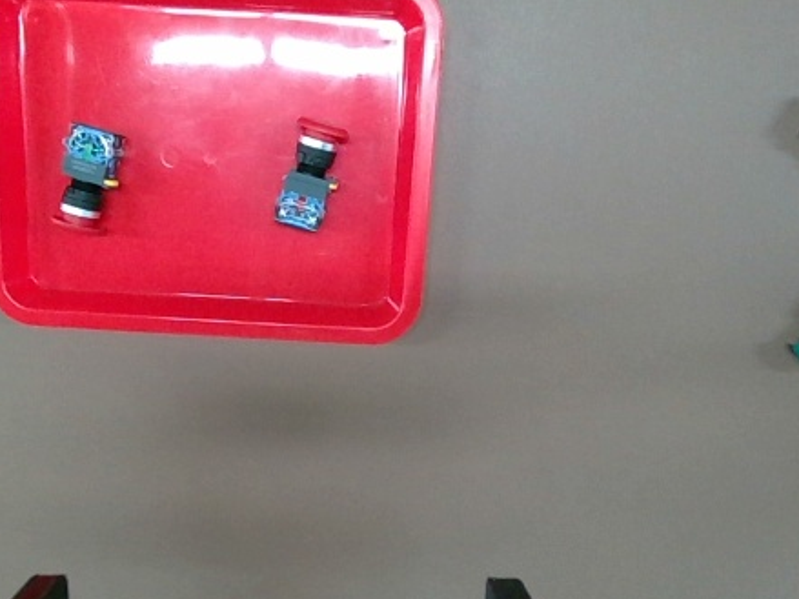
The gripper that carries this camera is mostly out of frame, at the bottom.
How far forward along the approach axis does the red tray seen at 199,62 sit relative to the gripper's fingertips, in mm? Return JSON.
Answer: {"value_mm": 377}
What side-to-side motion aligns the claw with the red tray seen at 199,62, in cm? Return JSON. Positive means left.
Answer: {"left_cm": 8.3}
